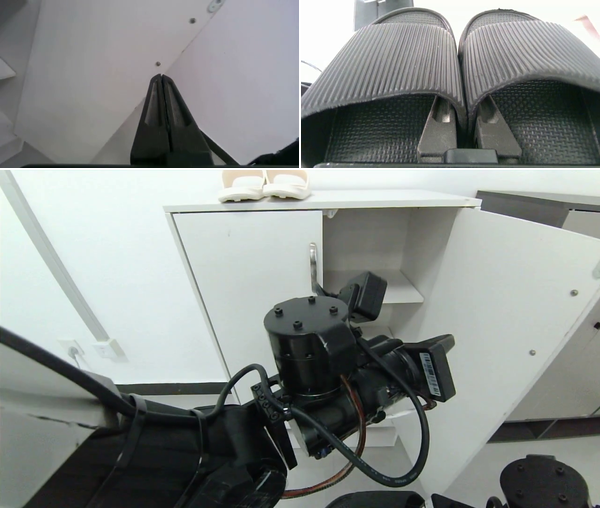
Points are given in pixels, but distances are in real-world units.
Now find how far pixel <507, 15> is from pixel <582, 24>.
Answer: About 67.1 cm, straight-line.
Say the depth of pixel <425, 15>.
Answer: Its depth is about 14.0 cm.
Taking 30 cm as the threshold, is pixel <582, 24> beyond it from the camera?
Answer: yes
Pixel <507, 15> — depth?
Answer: The camera is 14.3 cm from pixel <507, 15>.
